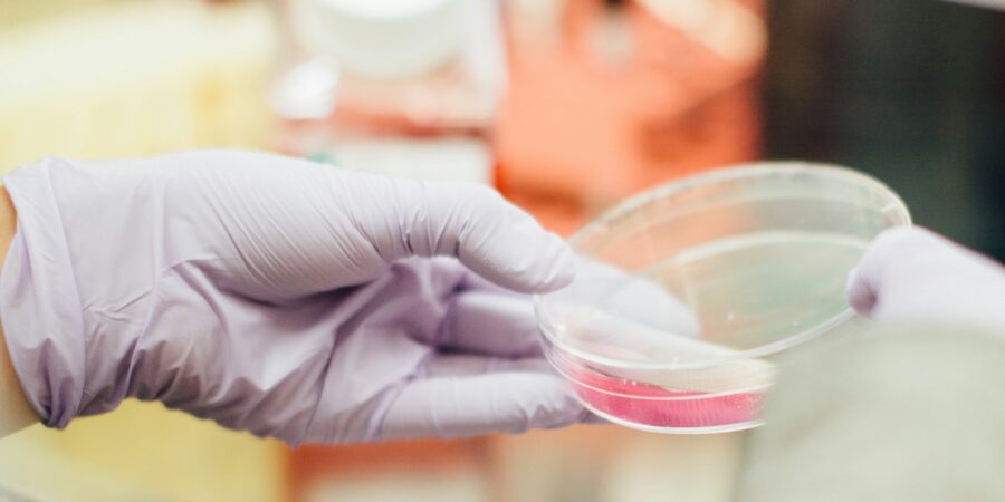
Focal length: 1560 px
Question: Measure the petri dish rim located at [701, 181] for me, longest side. [metres]
Answer: approximately 0.098 m

